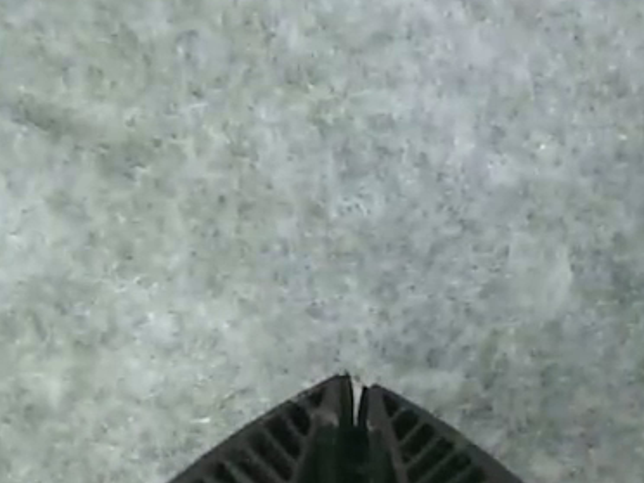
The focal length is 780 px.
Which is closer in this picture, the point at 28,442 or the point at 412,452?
the point at 412,452

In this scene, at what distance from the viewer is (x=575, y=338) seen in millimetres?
138

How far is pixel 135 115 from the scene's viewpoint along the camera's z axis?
0.15 meters

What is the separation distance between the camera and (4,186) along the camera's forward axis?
0.15 meters

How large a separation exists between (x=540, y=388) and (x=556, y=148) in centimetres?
4.5

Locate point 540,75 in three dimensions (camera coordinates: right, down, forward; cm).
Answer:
(4.2, -3.2, 14.7)

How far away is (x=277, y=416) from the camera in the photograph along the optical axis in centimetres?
11.7

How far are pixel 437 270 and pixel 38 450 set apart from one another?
0.08 metres

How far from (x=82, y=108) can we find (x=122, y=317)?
40 millimetres

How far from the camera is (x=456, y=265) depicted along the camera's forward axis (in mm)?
143

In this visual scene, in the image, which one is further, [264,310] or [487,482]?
[264,310]

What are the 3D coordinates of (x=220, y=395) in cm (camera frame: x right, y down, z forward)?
(-1.8, 2.8, 14.4)

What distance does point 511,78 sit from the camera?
0.15 meters

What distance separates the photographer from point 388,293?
144mm

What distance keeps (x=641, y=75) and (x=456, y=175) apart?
0.132ft

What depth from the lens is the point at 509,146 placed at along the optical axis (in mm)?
146

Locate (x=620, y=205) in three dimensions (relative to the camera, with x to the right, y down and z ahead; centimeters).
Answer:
(5.6, -0.7, 14.1)

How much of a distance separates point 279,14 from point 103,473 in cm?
9.1

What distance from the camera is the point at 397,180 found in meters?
0.15

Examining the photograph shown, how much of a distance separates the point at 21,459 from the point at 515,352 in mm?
91

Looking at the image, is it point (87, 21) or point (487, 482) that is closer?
point (487, 482)
